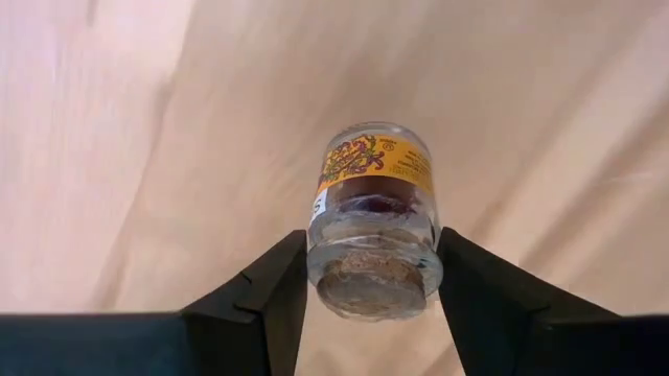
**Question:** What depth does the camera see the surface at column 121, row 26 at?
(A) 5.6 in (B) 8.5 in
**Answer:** A

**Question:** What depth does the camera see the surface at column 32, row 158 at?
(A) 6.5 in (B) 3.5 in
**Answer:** A

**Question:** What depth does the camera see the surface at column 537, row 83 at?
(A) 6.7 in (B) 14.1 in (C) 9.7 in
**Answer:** A

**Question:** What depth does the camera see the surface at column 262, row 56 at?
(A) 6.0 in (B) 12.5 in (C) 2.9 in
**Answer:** A

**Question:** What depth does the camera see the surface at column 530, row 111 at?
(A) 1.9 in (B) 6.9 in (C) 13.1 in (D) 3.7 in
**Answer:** B

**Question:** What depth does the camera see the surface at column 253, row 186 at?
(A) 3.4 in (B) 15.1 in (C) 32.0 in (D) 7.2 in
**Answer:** D

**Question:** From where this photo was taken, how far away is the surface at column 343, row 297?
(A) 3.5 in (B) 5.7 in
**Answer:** A

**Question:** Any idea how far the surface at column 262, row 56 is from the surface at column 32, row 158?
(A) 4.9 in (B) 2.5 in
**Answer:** A

